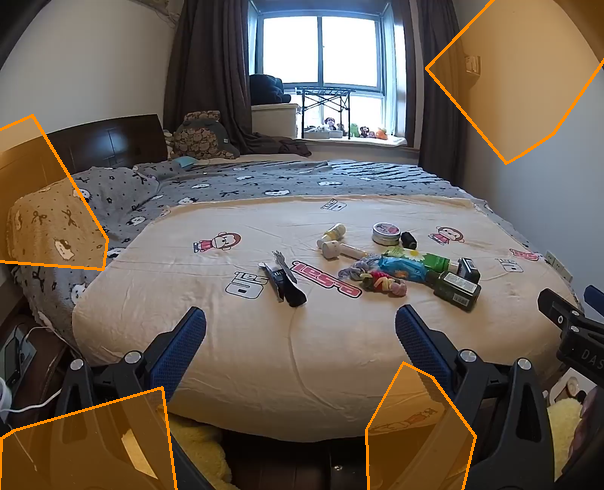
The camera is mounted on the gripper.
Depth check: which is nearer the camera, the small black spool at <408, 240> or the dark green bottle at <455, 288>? the dark green bottle
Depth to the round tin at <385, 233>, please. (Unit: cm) 50 cm
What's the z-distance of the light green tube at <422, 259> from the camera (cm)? 43 cm
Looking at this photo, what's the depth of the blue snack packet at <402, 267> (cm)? 40 cm
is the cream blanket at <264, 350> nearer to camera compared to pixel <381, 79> yes
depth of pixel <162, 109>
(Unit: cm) 146 cm
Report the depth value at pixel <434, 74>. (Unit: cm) 127 cm
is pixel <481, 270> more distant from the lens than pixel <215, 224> no
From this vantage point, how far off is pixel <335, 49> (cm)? 190 cm
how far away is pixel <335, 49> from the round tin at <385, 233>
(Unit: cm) 256 cm
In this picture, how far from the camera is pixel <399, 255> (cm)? 45 cm
